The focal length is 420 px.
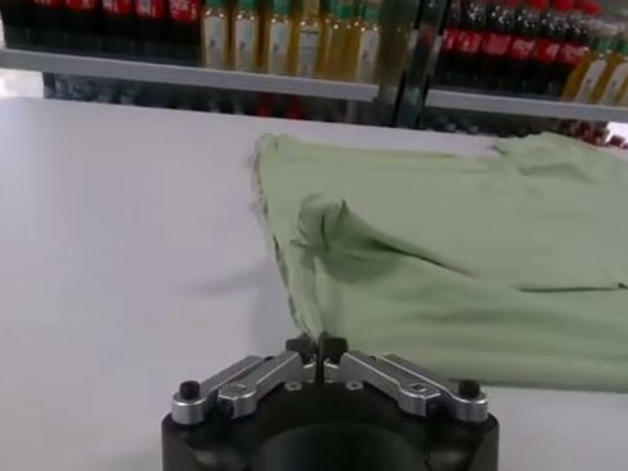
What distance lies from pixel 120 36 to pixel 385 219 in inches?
33.97

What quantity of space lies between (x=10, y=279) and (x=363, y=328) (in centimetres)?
21.3

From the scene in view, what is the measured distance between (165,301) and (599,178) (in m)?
0.50

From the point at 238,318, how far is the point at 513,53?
3.699 ft

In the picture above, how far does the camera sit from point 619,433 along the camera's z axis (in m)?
0.22

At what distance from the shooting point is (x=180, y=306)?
0.789ft

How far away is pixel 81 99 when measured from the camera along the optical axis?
1111mm

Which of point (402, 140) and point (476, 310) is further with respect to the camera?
point (402, 140)

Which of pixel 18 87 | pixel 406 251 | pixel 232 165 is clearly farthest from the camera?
pixel 18 87

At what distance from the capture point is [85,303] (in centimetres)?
22.9

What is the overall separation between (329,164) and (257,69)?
66.7 cm

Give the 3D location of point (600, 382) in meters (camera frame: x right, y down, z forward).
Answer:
(0.160, 0.082, 0.243)

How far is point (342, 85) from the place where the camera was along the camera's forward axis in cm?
102.2

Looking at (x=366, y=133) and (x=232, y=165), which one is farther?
(x=366, y=133)

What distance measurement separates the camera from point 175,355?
212 millimetres

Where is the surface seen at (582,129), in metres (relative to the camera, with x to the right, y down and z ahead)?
(0.860, -0.338, 1.403)

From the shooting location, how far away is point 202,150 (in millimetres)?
421

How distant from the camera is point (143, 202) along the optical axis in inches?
12.76

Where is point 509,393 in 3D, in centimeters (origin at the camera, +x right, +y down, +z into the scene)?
(11.2, 9.0, 24.6)

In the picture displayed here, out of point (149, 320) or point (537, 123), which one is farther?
point (537, 123)

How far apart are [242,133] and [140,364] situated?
0.32m

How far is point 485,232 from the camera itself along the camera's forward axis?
0.36 meters

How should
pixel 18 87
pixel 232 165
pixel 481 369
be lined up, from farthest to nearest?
pixel 18 87 > pixel 232 165 > pixel 481 369
